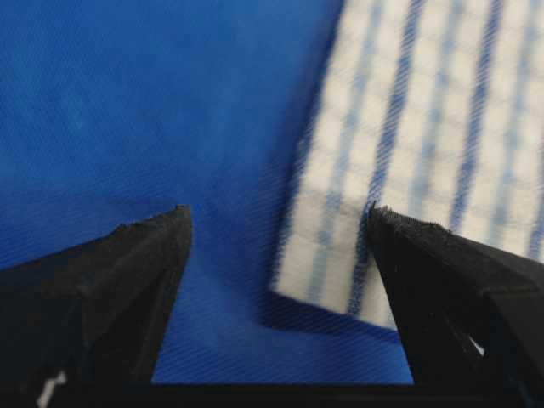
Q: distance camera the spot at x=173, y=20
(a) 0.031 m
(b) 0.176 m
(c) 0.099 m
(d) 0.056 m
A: (b) 0.176 m
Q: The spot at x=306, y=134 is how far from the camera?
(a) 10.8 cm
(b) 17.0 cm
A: (b) 17.0 cm
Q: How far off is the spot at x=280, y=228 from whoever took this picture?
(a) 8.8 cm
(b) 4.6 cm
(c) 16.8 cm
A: (c) 16.8 cm
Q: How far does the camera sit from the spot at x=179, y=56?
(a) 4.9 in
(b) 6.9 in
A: (b) 6.9 in
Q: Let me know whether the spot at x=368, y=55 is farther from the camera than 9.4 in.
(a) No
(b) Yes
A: (a) No
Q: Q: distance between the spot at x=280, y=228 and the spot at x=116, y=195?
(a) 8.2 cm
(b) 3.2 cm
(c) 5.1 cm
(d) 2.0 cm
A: (c) 5.1 cm
